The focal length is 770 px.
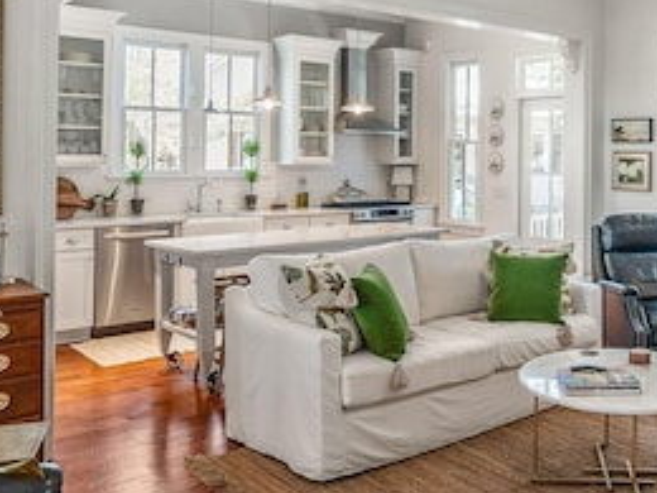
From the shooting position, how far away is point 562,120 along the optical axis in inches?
266

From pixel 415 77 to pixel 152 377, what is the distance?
4.41 m

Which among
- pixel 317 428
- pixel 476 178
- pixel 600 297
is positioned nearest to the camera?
pixel 317 428

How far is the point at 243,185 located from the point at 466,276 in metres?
3.58

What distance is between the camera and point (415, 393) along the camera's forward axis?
3.63m

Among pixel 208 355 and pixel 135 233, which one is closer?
pixel 208 355

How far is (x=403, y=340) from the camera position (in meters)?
3.62

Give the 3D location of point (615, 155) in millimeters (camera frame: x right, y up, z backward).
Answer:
(2377, 745, -6035)

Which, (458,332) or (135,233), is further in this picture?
(135,233)

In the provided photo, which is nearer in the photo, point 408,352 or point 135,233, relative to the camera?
point 408,352

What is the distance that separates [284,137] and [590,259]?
10.5 feet

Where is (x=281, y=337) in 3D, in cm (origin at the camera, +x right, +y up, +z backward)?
(-18, -40, -368)

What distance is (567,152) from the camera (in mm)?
6200

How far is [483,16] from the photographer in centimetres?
524

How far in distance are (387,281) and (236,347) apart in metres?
0.80

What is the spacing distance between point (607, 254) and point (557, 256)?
2.68 ft

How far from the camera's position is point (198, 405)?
186 inches

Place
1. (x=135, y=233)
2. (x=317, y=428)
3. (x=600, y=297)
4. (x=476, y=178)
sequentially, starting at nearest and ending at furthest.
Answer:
(x=317, y=428)
(x=600, y=297)
(x=135, y=233)
(x=476, y=178)

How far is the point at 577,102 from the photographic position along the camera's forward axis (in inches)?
239

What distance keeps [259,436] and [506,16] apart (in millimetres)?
3352

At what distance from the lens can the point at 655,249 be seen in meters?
4.89

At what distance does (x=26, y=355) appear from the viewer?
351 cm

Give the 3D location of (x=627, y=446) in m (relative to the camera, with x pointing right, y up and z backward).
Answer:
(1.42, -0.96, -3.54)
